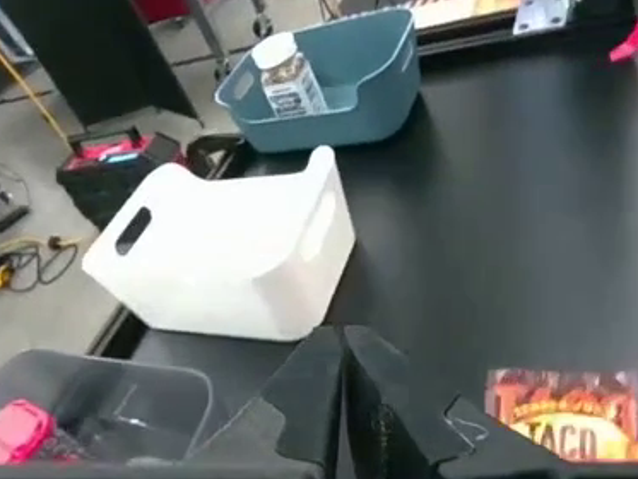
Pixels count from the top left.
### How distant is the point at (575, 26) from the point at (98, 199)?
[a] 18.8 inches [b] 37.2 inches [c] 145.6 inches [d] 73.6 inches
d

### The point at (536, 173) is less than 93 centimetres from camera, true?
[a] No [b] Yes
b

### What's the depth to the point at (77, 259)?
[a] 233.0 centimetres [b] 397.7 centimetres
a

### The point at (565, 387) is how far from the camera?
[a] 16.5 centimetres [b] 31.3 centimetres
b

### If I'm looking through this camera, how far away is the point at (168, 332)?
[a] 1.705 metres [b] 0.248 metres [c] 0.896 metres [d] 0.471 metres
d

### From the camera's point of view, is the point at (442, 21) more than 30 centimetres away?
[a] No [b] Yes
b

